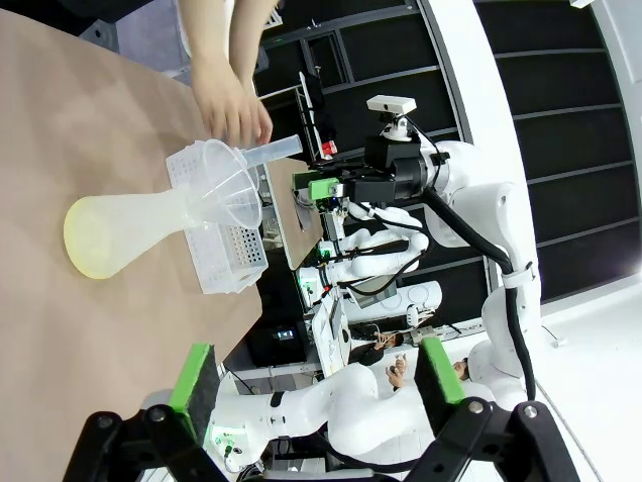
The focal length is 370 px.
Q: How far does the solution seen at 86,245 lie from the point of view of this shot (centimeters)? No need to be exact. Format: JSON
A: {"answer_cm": 35}
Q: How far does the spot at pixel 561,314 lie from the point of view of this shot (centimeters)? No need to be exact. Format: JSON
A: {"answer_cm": 425}
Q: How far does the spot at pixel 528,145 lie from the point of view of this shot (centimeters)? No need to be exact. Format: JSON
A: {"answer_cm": 407}
